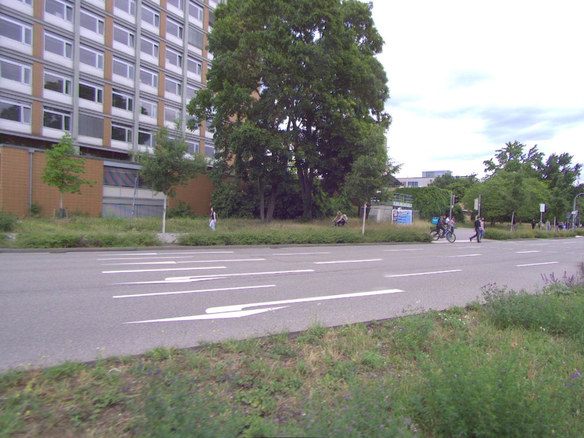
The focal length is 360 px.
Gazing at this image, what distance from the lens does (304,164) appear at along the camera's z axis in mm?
27184

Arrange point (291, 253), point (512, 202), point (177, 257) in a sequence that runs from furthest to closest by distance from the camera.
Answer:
point (512, 202) → point (291, 253) → point (177, 257)

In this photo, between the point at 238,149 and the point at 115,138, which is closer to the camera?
the point at 238,149

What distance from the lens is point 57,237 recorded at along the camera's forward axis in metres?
13.4

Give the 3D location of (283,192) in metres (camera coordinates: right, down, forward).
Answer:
(-0.91, -2.76, 38.86)

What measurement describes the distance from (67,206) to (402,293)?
1072 inches

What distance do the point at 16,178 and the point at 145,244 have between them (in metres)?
15.7

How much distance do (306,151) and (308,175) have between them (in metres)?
8.90

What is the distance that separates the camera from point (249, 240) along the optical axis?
1707 centimetres

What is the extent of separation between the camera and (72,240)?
13.7 m

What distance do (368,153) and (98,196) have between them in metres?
20.8

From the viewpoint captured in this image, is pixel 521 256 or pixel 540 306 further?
pixel 521 256

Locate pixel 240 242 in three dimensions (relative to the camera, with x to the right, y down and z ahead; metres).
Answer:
(-2.45, 1.09, 17.03)

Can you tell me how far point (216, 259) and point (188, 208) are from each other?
22.5 m

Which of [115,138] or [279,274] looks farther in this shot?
[115,138]

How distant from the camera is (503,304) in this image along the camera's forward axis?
18.0 feet

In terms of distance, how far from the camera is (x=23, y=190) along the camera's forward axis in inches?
952

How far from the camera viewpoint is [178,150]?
15.0 metres

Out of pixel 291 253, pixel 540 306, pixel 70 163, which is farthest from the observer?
pixel 70 163

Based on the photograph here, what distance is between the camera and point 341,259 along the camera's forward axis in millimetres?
12280

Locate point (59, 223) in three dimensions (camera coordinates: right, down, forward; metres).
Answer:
(-13.36, 0.24, 20.39)

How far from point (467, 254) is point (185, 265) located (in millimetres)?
11372

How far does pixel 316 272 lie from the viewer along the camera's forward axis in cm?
910
